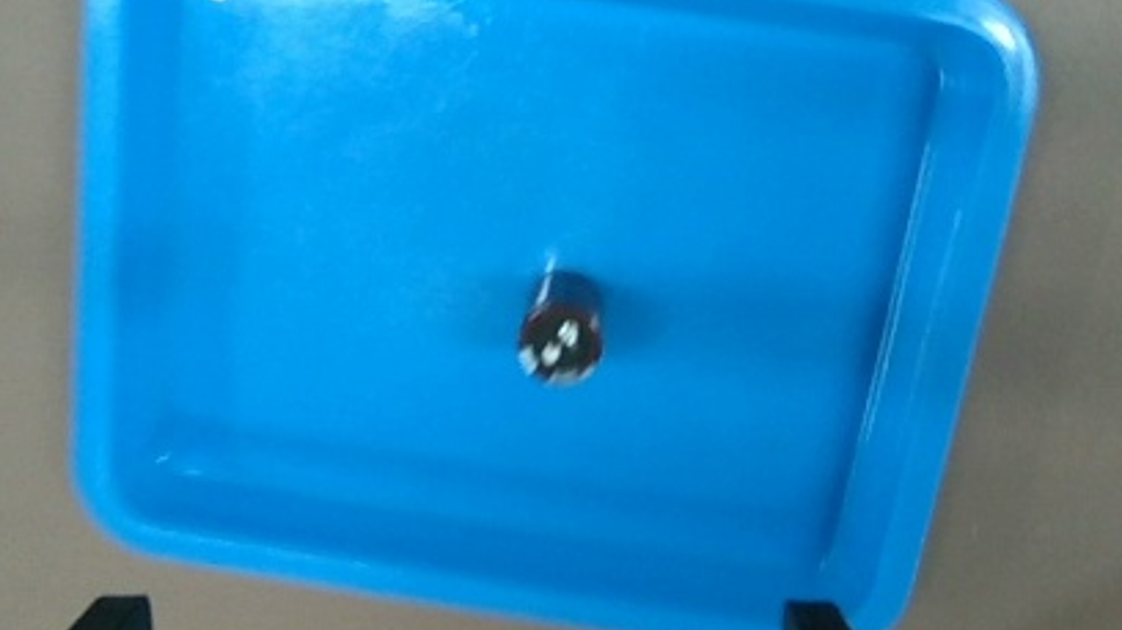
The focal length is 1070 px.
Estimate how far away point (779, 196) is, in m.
0.406
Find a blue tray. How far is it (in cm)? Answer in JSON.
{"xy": [369, 114], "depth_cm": 40.7}
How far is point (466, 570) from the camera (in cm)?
42.8
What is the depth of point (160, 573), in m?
0.464
